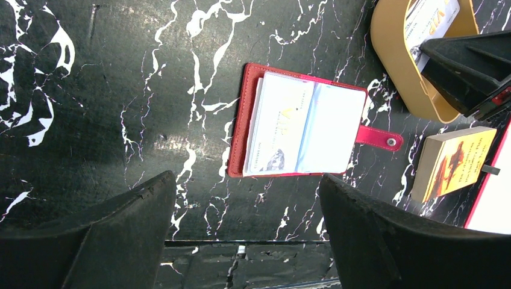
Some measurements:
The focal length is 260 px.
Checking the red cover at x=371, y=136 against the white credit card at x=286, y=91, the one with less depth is the white credit card.
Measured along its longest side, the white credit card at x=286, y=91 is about 3.7 in.
